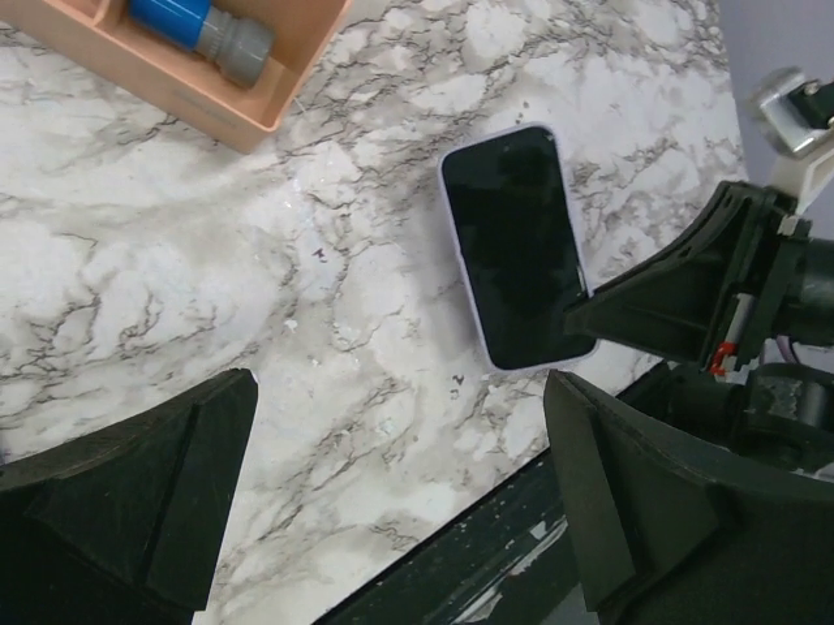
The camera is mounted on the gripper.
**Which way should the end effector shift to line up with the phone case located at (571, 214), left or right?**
It's right for the phone case located at (571, 214).

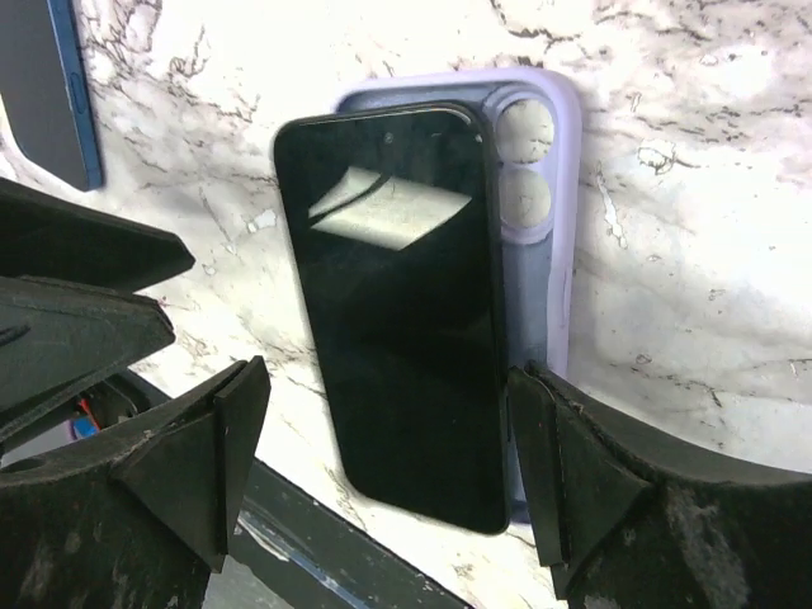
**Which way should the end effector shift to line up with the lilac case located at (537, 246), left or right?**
It's right for the lilac case located at (537, 246).

